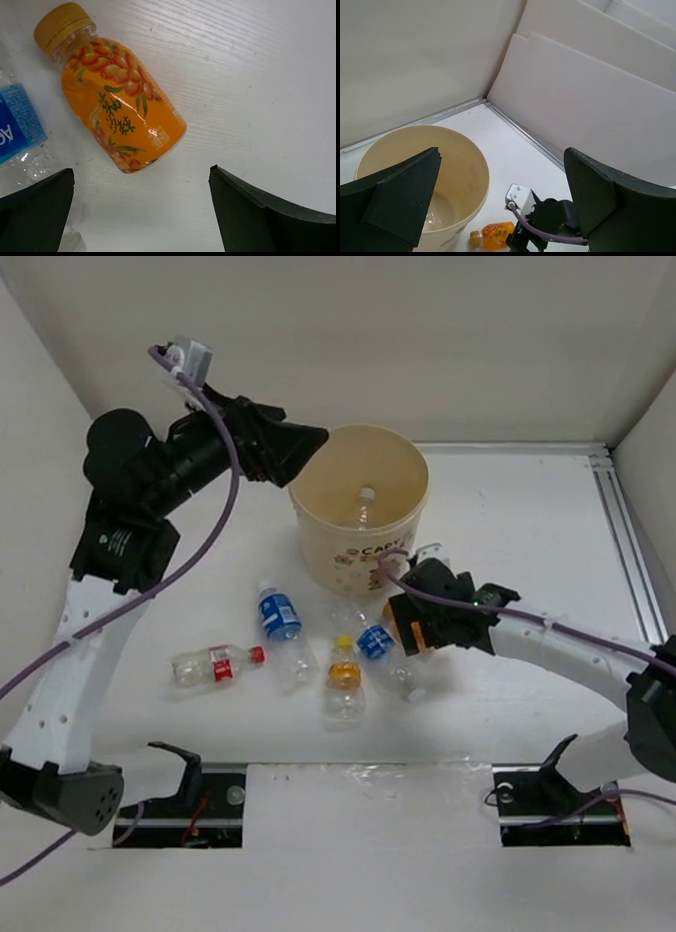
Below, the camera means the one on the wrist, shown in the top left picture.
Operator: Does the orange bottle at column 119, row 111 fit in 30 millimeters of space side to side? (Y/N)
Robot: N
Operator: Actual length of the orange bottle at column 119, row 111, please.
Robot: Roughly 115 millimeters.
